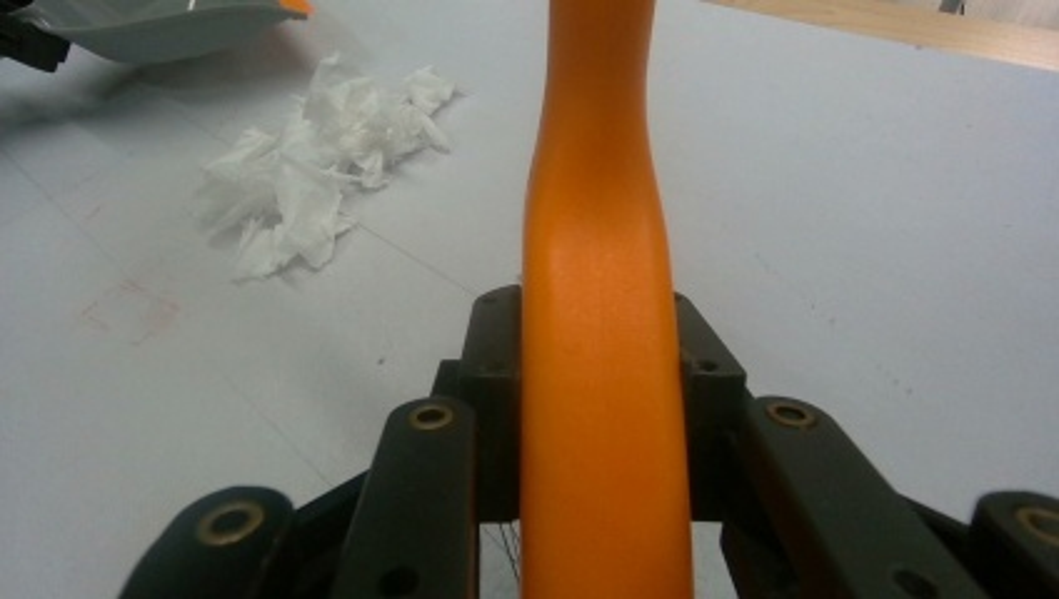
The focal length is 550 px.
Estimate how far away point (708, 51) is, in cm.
34.9
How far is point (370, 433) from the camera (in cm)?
20.0
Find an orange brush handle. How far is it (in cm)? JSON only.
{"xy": [605, 460], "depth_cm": 7.2}
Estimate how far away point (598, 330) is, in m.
0.08
